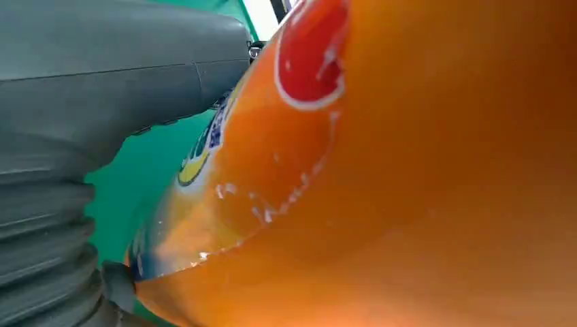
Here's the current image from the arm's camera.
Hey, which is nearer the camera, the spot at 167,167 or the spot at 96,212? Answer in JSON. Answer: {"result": "spot at 96,212"}
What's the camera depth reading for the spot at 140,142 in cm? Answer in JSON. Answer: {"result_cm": 37.7}
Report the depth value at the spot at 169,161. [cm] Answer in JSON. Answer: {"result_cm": 42.3}
